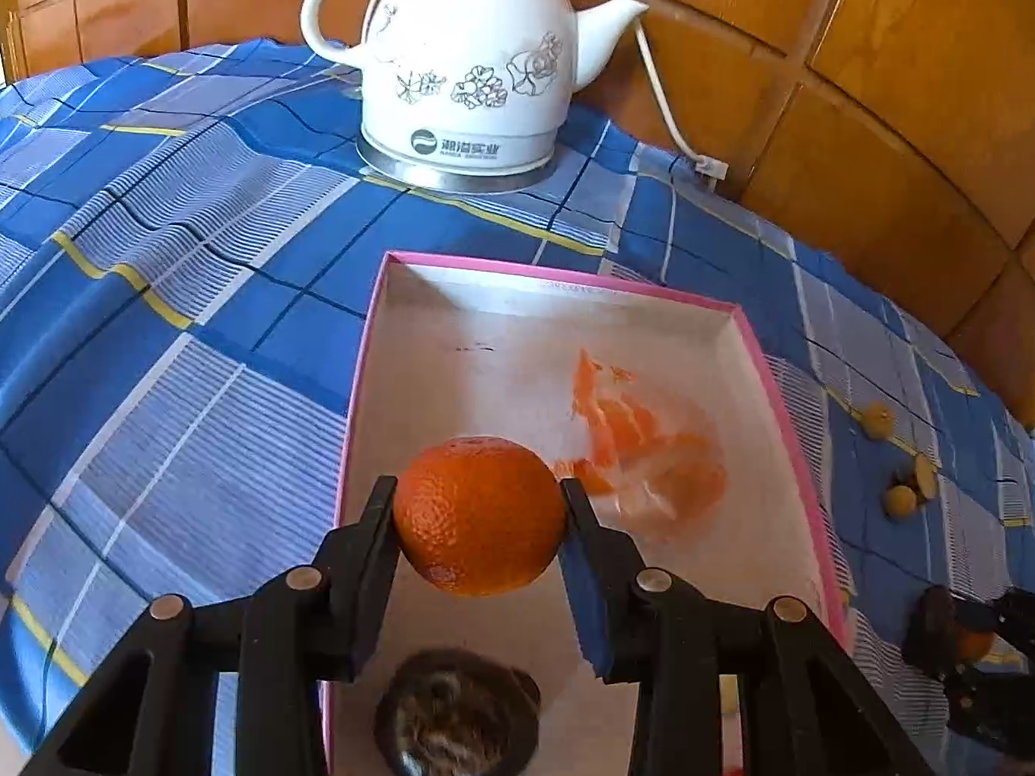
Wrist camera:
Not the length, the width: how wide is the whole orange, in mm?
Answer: 39 mm
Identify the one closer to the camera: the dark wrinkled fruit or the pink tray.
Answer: the dark wrinkled fruit
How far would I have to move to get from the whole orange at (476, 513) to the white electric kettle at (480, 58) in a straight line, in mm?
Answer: 247 mm
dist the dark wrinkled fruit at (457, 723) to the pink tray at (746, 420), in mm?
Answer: 188 mm
